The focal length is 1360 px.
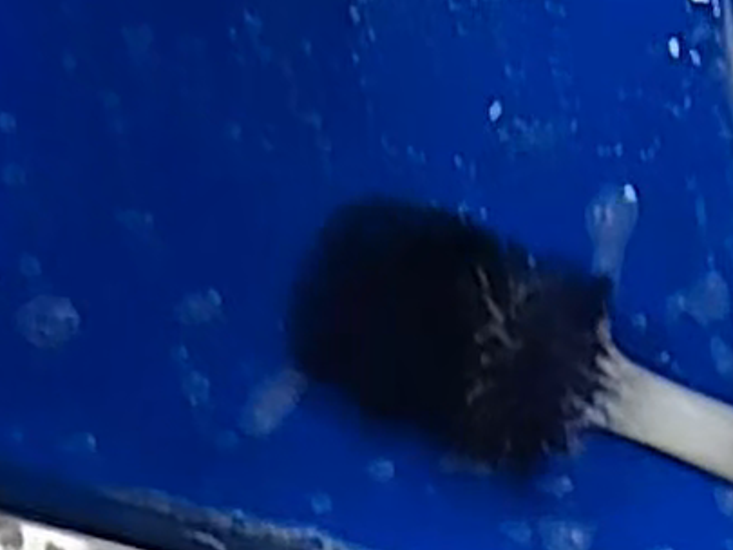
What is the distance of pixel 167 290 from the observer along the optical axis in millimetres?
576

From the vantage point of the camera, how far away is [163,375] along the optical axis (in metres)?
0.573

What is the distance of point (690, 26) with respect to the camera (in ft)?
1.749

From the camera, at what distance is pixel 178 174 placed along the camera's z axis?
580 millimetres

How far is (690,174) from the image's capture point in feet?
1.739

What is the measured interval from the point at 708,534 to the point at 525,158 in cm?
16.7

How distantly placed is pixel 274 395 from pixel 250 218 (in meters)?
0.073

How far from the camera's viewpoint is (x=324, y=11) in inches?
22.69

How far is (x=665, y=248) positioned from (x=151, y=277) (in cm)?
20.9

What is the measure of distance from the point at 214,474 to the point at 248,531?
27 millimetres

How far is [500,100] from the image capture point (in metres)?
0.553

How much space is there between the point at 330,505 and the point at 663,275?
0.163 metres

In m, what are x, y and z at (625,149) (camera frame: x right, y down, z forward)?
(0.103, -0.050, 0.537)

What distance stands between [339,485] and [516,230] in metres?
0.126

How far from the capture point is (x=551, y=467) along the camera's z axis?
21.06 inches

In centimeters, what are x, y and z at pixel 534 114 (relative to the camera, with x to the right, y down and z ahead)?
(6.8, -6.4, 54.7)

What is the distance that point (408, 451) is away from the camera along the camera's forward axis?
55.0cm

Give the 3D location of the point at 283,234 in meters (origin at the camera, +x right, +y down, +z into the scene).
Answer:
(-0.032, -0.016, 0.570)
